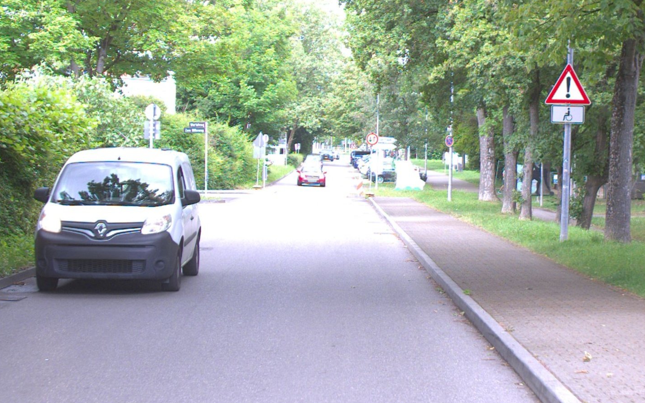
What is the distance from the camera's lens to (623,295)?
17578mm

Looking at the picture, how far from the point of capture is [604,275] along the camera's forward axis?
20436mm

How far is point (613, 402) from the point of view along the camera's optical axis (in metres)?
9.59

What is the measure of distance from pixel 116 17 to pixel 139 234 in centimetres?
3945

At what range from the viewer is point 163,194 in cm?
2130

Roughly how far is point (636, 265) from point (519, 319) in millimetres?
6650

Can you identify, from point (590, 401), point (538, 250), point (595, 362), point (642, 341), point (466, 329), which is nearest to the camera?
point (590, 401)

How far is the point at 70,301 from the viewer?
18100 mm

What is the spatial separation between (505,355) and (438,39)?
1194 inches

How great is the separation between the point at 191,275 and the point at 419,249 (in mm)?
10527

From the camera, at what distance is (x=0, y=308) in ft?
55.8

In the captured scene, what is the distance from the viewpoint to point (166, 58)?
60.5 metres

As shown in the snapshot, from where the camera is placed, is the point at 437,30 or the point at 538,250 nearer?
the point at 538,250

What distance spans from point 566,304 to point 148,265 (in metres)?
5.50

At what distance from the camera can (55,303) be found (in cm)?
1786

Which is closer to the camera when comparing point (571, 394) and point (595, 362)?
point (571, 394)

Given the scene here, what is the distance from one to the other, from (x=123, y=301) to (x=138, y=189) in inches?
148

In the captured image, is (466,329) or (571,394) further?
(466,329)

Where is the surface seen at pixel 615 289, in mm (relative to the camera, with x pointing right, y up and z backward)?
(3468, -1032, -18300)

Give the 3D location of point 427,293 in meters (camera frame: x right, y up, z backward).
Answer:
(1.33, -1.15, -19.61)

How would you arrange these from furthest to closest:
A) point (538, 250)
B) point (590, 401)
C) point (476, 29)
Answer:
point (476, 29) → point (538, 250) → point (590, 401)

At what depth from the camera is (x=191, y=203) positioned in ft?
65.6

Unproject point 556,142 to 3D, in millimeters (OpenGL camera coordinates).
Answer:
(5509, 1366, -36354)
